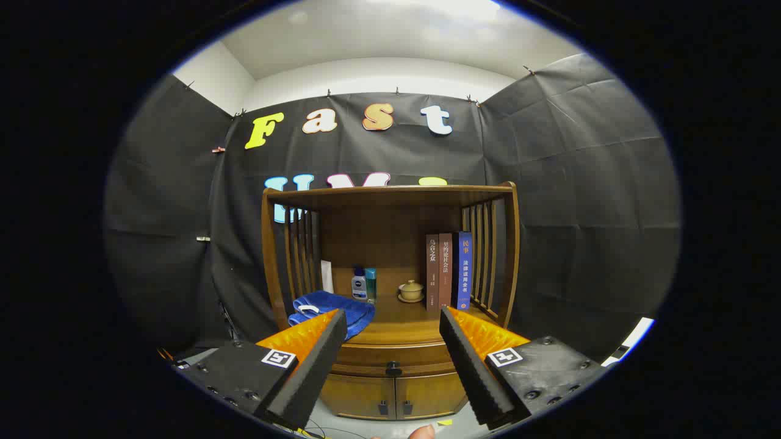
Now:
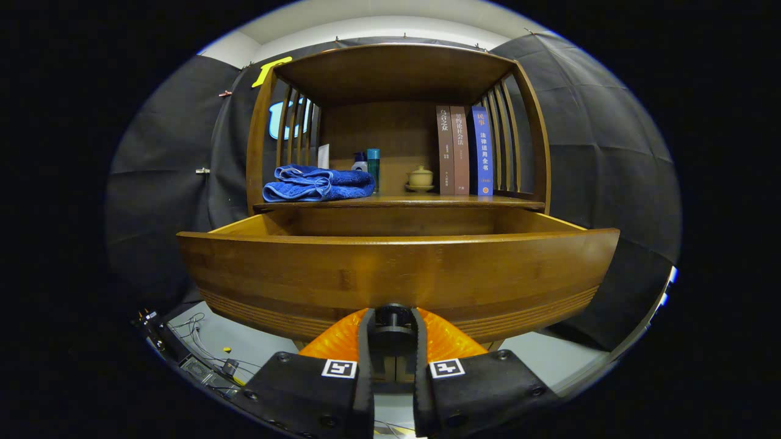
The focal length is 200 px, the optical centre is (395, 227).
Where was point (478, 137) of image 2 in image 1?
[461, 264]
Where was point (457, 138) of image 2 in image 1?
[443, 266]
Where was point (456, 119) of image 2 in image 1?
[444, 247]
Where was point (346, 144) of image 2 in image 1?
[345, 251]
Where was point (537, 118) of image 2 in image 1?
[514, 265]
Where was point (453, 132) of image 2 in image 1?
[439, 261]
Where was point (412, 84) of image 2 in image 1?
[405, 204]
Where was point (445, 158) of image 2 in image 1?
[431, 284]
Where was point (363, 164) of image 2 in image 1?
[362, 279]
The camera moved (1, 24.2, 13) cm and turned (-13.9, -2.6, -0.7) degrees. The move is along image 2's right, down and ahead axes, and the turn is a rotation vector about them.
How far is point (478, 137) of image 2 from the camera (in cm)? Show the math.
Same point in image 1: (461, 264)
Lens distortion: too large to triangulate
Depth ~ 40.3 cm
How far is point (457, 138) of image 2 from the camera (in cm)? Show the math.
Same point in image 1: (443, 266)
Lens distortion: too large to triangulate
Depth ~ 42.4 cm
